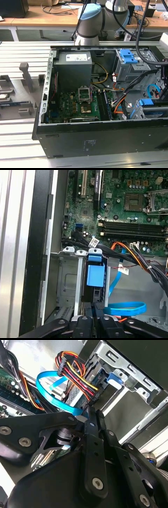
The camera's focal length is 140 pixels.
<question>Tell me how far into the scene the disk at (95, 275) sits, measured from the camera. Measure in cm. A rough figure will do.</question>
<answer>17 cm</answer>
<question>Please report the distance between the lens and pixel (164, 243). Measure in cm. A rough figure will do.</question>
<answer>31 cm</answer>
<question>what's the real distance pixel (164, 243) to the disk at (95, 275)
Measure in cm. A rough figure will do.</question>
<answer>22 cm</answer>
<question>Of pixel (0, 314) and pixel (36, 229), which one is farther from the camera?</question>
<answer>pixel (0, 314)</answer>
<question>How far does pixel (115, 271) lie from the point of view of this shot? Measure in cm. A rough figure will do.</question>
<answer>33 cm</answer>
